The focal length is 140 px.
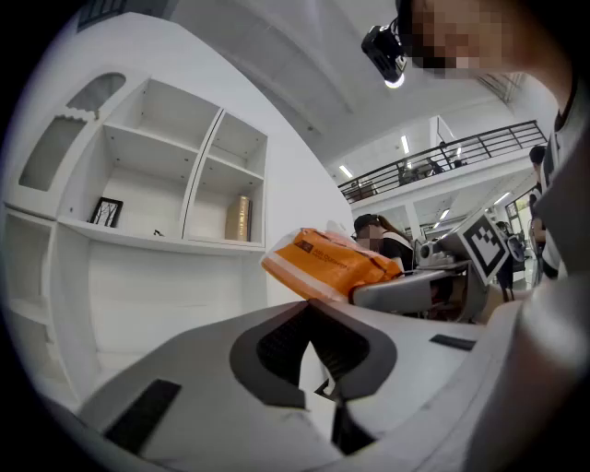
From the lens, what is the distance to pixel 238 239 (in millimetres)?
554

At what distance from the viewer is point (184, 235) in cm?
35.0

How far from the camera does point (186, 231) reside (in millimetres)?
358

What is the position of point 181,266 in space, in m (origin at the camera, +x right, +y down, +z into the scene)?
(-0.497, 0.138, 0.480)

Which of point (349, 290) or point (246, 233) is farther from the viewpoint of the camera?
point (246, 233)

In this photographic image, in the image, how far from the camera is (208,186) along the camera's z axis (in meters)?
0.558

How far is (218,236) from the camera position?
2.131ft

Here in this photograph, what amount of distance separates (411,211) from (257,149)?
147.99 inches

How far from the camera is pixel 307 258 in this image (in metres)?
0.150

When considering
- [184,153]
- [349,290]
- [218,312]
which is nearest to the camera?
[349,290]

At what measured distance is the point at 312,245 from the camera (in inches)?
6.15

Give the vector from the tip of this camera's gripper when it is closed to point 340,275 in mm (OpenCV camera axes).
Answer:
(34, -12, 23)

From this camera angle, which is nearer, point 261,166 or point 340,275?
point 340,275

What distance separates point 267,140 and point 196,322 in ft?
3.180

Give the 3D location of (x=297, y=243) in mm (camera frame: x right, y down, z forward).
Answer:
(-1, 11, 161)

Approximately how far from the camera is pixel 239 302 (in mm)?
636

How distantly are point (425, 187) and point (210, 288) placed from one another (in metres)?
4.412

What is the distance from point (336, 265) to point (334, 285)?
0.021m

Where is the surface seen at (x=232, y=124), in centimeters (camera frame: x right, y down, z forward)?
(-32.9, -54.9, 55.2)

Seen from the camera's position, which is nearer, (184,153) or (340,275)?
(340,275)

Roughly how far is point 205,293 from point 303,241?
616 mm

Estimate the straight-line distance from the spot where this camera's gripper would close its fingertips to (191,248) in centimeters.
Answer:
46.8

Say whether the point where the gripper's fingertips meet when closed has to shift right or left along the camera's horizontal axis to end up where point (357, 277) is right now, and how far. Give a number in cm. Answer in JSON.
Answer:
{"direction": "right", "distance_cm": 5.2}

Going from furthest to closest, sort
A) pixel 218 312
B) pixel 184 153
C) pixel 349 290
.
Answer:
pixel 218 312
pixel 184 153
pixel 349 290

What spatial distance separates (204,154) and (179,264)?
0.456 metres

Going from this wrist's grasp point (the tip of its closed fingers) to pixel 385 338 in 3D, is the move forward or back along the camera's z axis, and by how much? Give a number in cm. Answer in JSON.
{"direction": "back", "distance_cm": 5.8}

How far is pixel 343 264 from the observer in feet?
0.457
